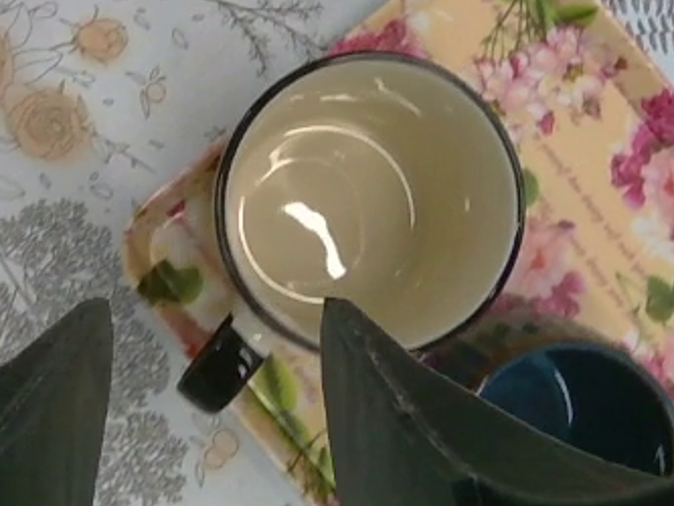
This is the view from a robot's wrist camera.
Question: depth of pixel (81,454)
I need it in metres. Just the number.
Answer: 0.116

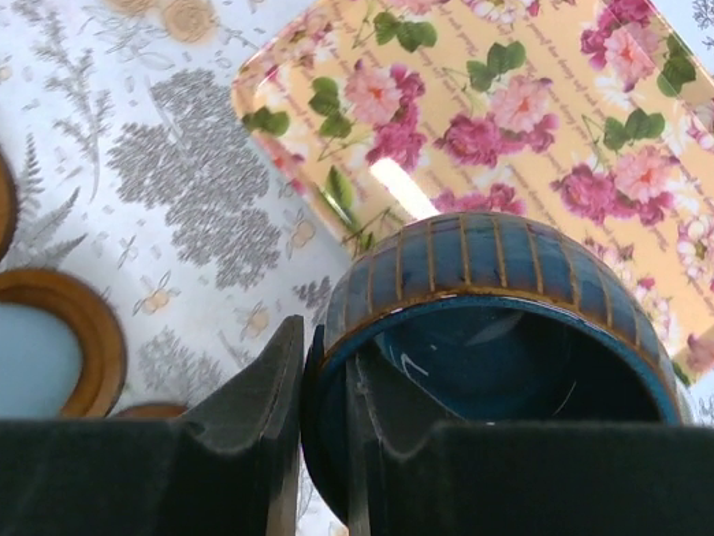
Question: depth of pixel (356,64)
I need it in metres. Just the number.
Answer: 0.306

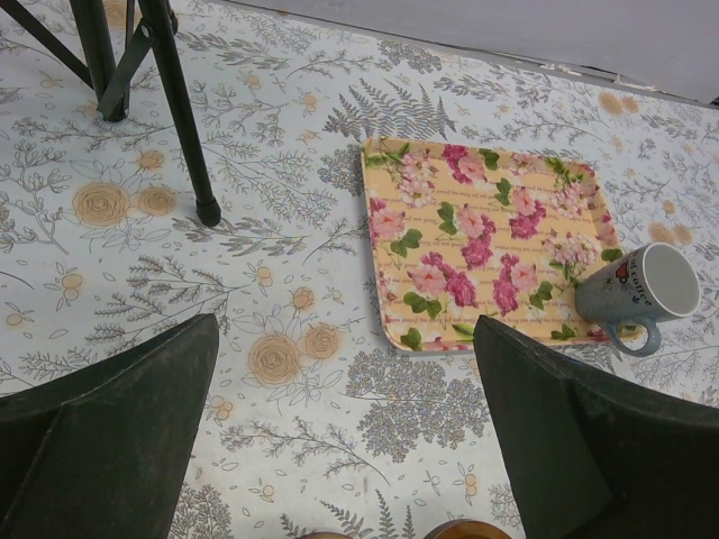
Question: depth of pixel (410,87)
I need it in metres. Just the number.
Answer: 0.494

